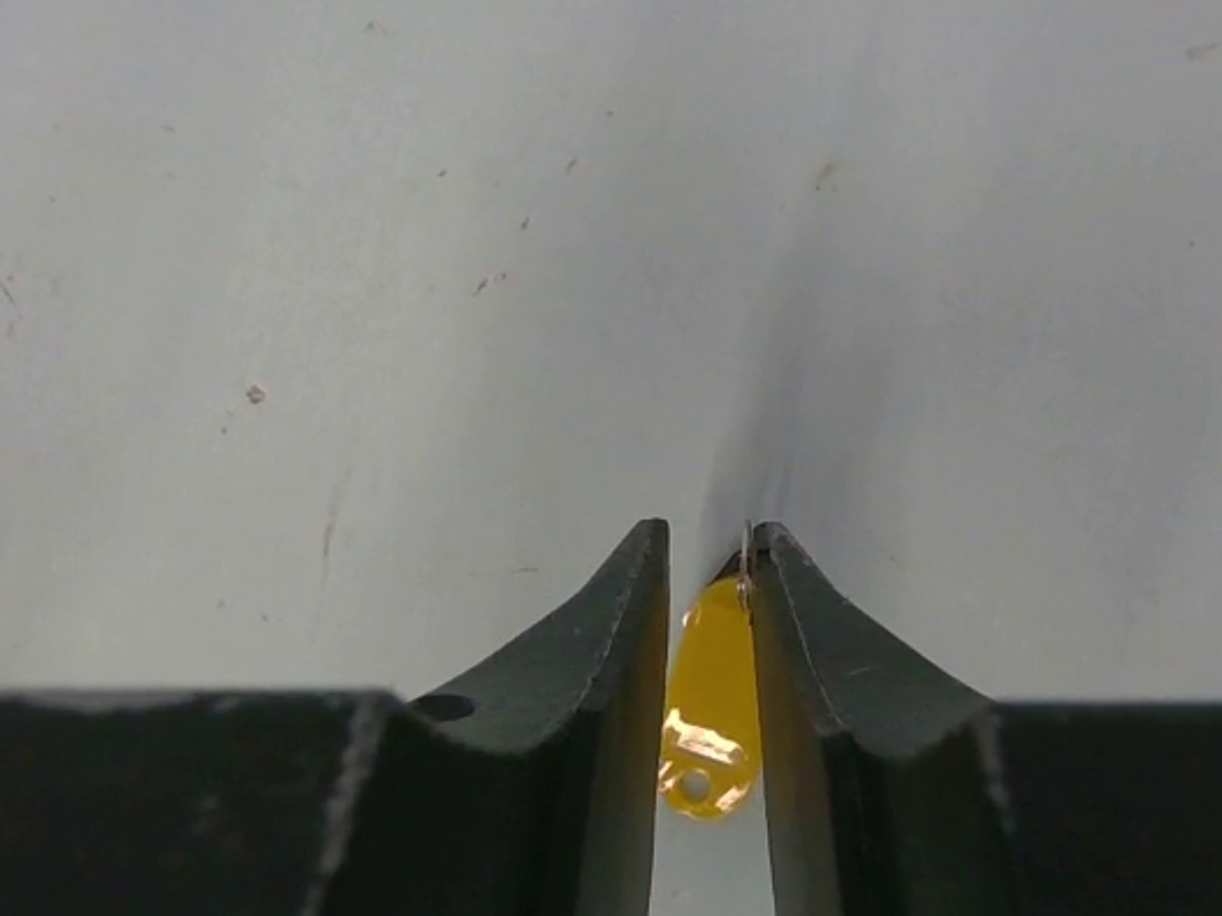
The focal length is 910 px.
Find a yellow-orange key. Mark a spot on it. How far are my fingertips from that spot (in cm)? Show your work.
Where the fingertips would meet: pixel (708, 544), depth ≈ 14.9 cm
Yellow-orange key: pixel (713, 736), depth ≈ 18.3 cm
Forward = object depth - fingertip depth = 18.3 - 14.9 = 3.4 cm
Right of the fingertips ≈ 0.1 cm
Down from the fingertips ≈ 4.3 cm
Distance = √(forward² + right² + down²) = √(3.4² + 0.1² + 4.3²) = 5.5 cm
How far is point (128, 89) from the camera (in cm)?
21.7
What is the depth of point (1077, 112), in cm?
19.0
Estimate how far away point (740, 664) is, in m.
0.183
